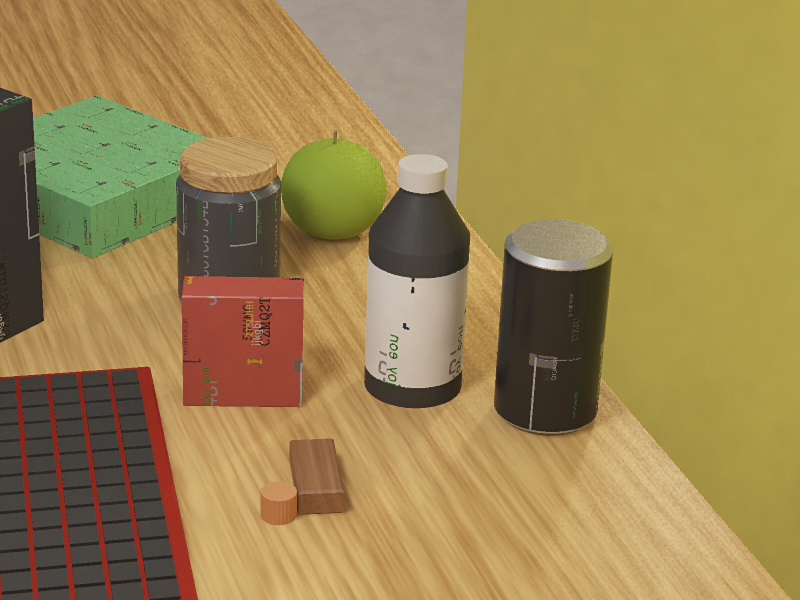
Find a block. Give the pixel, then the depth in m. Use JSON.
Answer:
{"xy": [316, 476], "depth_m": 1.139}

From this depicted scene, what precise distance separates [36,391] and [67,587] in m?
0.21

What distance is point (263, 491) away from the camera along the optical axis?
1.12m

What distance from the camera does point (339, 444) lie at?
1202 millimetres

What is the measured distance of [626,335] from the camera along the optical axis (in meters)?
1.93

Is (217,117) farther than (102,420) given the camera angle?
Yes

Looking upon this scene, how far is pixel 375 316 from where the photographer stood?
1.23 meters

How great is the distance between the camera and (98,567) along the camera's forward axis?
1051 mm

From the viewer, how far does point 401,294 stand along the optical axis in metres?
1.21

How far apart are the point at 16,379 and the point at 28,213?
119 mm

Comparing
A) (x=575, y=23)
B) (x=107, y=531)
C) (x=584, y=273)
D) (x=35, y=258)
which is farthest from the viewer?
(x=575, y=23)

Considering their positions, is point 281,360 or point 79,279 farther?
point 79,279

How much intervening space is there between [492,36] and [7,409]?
43.40 inches

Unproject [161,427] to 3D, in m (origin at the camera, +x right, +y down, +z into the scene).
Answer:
(-0.145, 0.077, 1.188)

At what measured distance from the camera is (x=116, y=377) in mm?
1231

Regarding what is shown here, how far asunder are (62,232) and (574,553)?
0.51 metres

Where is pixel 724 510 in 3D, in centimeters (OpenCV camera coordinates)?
(29.5, 19.1, 177.8)

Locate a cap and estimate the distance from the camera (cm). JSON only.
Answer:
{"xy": [278, 503], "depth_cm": 111.5}

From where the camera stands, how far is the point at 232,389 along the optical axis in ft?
4.04
